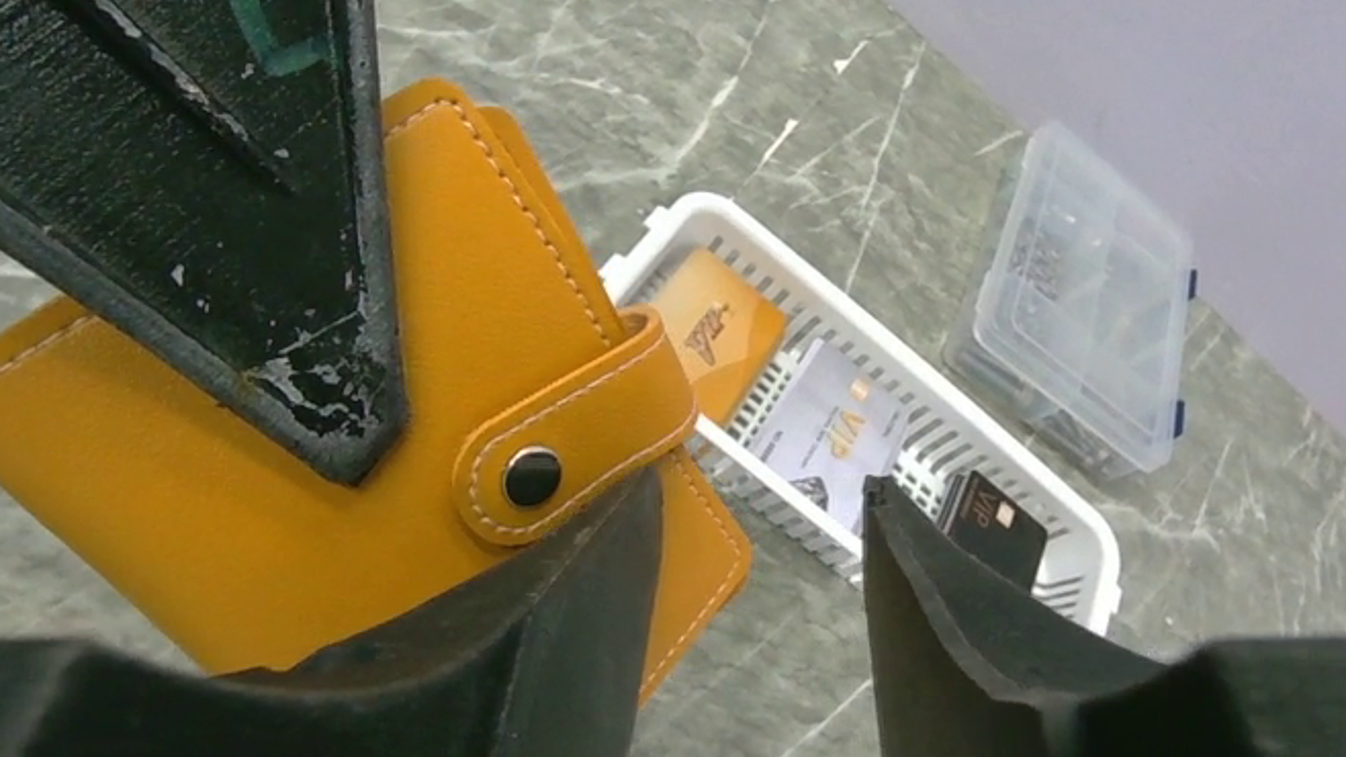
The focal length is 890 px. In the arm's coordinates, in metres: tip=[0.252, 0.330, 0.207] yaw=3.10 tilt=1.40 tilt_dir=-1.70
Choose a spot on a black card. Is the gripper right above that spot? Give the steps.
Black card: at (991, 526)
Where the gripper would land: (497, 685)
Gap right in the picture ≈ 0.218 m
Gap up in the picture ≈ 0.093 m
Picture right, in the arm's axes = (cos(yaw), sin(yaw)) = (cos(3.10), sin(3.10)) = (-0.999, 0.042)
Picture up, in the arm's axes = (-sin(yaw), cos(yaw)) = (-0.042, -0.999)
Move = gap right × picture right + gap up × picture up = 0.218 × (-0.999, 0.042) + 0.093 × (-0.042, -0.999) = (-0.222, -0.084) m
Goal = tip + move = (0.252, 0.330) + (-0.222, -0.084) = (0.030, 0.246) m
Length of the move = √((-0.222)² + (-0.084)²) = 0.237 m
Lined up (within 0.02 m)? 0.237 ≥ 0.02, so no
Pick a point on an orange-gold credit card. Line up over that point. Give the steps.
Orange-gold credit card: at (725, 324)
Where the gripper would land: (497, 685)
Gap right in the picture ≈ 0.071 m
Gap up in the picture ≈ 0.161 m
Picture right, in the arm's axes = (cos(yaw), sin(yaw)) = (cos(3.10), sin(3.10)) = (-0.999, 0.042)
Picture up, in the arm's axes = (-sin(yaw), cos(yaw)) = (-0.042, -0.999)
Move = gap right × picture right + gap up × picture up = 0.071 × (-0.999, 0.042) + 0.161 × (-0.042, -0.999) = (-0.078, -0.158) m
Goal = tip + move = (0.252, 0.330) + (-0.078, -0.158) = (0.174, 0.172) m
Length of the move = √((-0.078)² + (-0.158)²) = 0.176 m
Lined up before the move (within 0.02 m)? 0.176 ≥ 0.02, so no
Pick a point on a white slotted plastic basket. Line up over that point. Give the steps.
White slotted plastic basket: at (954, 440)
Where the gripper would land: (497, 685)
Gap right in the picture ≈ 0.194 m
Gap up in the picture ≈ 0.130 m
Picture right, in the arm's axes = (cos(yaw), sin(yaw)) = (cos(3.10), sin(3.10)) = (-0.999, 0.042)
Picture up, in the arm's axes = (-sin(yaw), cos(yaw)) = (-0.042, -0.999)
Move = gap right × picture right + gap up × picture up = 0.194 × (-0.999, 0.042) + 0.130 × (-0.042, -0.999) = (-0.199, -0.122) m
Goal = tip + move = (0.252, 0.330) + (-0.199, -0.122) = (0.053, 0.208) m
Length of the move = √((-0.199)² + (-0.122)²) = 0.233 m
Lined up before the move (within 0.02 m)? 0.233 ≥ 0.02, so no
